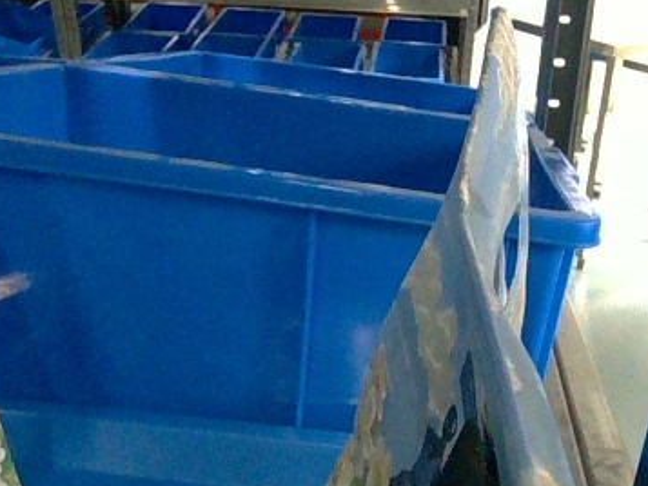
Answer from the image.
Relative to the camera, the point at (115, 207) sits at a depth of 387 millimetres.
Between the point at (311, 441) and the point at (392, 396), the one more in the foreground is the point at (392, 396).
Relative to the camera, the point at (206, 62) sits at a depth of 999 millimetres.
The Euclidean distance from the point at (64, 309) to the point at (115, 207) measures 69 millimetres.
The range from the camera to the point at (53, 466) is 422 millimetres.
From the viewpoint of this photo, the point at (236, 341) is 399 millimetres away.
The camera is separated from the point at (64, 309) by 414 millimetres.
